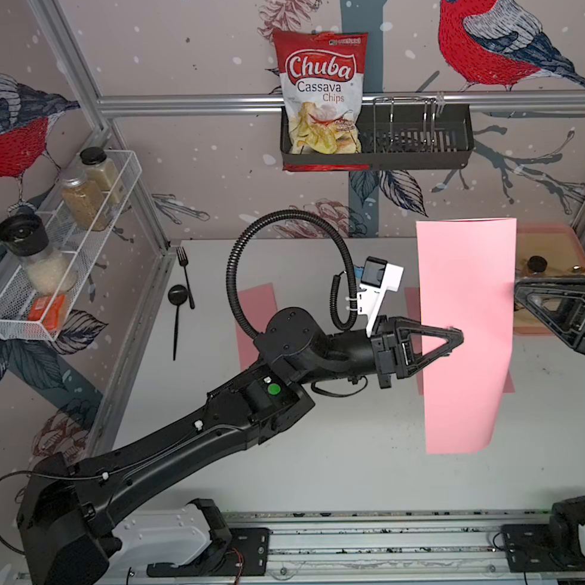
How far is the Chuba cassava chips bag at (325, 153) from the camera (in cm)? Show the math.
Opposite edges: (290, 153), (360, 153)
Physical size ≈ 14.4 cm
Size in the image = 360 - 290 = 70 px
Focal length ≈ 430 px
Depth = focal length * physical size / size in the image = 430 * 14.4 / 70 = 88.5 cm
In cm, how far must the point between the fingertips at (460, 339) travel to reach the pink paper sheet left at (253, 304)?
69.2
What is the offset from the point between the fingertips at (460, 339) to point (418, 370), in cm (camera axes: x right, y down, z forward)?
-5.1, 3.6, -0.4
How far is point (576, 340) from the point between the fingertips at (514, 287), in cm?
8.0
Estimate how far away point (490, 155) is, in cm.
110.7
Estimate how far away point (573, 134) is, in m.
1.061
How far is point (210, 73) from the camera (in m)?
0.923
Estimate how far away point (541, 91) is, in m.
0.970
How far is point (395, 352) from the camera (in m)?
0.513
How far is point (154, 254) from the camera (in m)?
1.267
